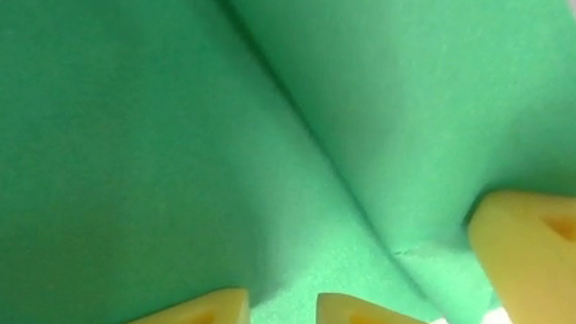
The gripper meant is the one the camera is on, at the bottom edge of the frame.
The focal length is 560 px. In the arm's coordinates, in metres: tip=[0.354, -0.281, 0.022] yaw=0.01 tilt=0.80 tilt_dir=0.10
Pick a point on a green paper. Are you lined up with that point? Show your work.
Green paper: pixel (87, 139)
Spot straight below the gripper: (265, 306)
Offset right in the image ≈ -0.026 m
Offset up in the image ≈ 0.038 m
Image right, in the arm's axes = (cos(yaw), sin(yaw)) = (cos(0.01), sin(0.01)) = (1.000, 0.010)
Image up, in the arm's axes = (-sin(yaw), cos(yaw)) = (-0.010, 1.000)
Move = offset right × image right + offset up × image up = -0.026 × (1.000, 0.010) + 0.038 × (-0.010, 1.000) = (-0.026, 0.038) m
Goal = tip + move = (0.354, -0.281) + (-0.026, 0.038) = (0.328, -0.243) m
Length of the move = √((-0.026)² + 0.038²) = 0.046 m
Lined up (within 0.02 m)? 0.046 ≥ 0.02, so no
